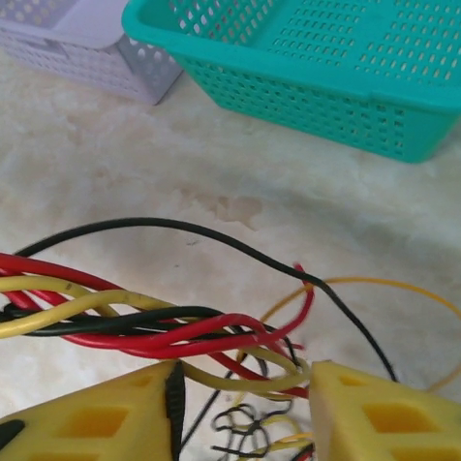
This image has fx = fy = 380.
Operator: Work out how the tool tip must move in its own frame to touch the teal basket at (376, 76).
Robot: 6.6cm right; 6.2cm up; 13.7cm forward.
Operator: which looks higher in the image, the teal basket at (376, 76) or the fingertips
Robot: The teal basket at (376, 76).
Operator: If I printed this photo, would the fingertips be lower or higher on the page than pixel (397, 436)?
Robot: Higher.
